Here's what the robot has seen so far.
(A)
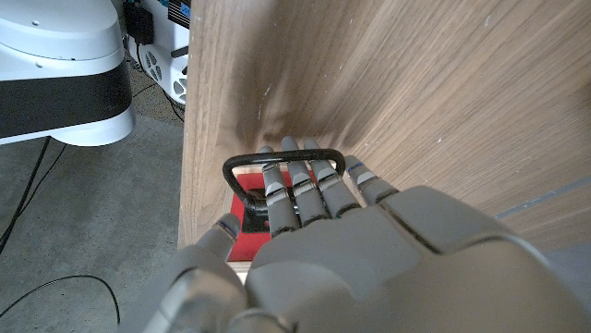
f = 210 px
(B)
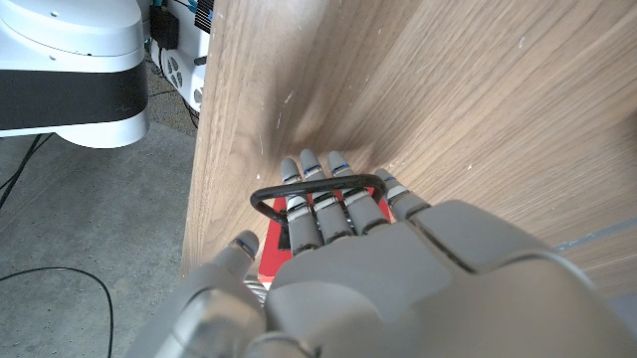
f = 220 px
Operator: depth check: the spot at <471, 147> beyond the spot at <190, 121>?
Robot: Nope
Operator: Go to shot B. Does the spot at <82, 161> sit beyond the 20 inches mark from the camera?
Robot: Yep
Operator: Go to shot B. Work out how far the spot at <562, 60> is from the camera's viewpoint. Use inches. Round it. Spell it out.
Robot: Six inches
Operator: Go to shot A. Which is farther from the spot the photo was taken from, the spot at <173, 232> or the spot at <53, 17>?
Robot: The spot at <173, 232>
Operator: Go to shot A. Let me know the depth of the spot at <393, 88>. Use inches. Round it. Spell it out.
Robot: Seven inches
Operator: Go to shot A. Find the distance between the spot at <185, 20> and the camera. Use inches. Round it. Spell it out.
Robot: Twenty-three inches
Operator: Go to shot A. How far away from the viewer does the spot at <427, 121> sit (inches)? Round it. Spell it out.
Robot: Seven inches
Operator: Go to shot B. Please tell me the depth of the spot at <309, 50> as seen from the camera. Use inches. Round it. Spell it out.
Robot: Six inches
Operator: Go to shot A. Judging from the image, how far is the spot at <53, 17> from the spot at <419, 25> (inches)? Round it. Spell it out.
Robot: Seventeen inches
